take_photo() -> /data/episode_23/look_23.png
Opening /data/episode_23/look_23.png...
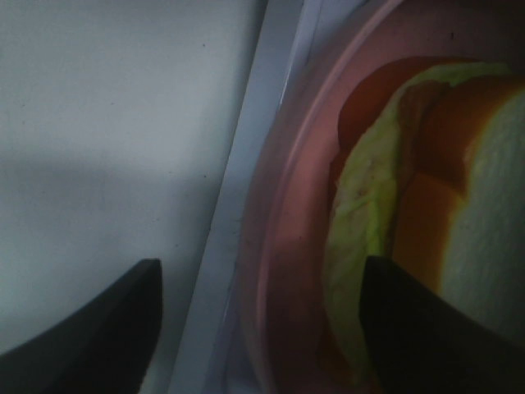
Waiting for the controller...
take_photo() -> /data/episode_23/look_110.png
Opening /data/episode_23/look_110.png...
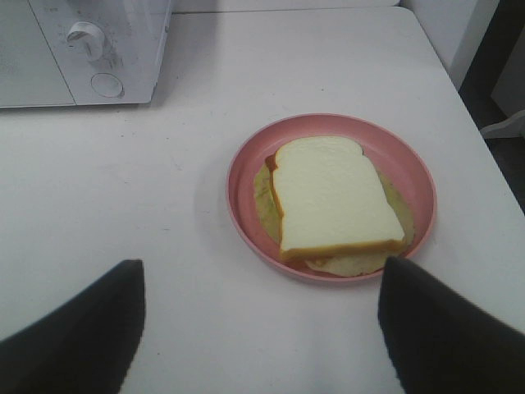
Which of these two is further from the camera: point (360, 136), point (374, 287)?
Point (360, 136).

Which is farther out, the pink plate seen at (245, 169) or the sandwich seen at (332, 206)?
The pink plate.

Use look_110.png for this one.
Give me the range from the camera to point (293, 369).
Approximately 13.1 inches.

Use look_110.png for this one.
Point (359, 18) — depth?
Approximately 26.4 inches.

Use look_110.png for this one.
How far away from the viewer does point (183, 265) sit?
Approximately 15.5 inches.

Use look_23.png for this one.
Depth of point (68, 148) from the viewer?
Approximately 6.7 inches.

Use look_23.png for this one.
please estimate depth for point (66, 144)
Approximately 6.7 inches.

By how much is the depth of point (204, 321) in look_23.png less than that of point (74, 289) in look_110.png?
7.8 inches.

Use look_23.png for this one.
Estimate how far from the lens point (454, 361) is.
Approximately 2.8 inches.

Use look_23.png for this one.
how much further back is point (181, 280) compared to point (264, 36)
Approximately 1.2 inches.

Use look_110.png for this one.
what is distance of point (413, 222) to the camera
Approximately 15.6 inches.

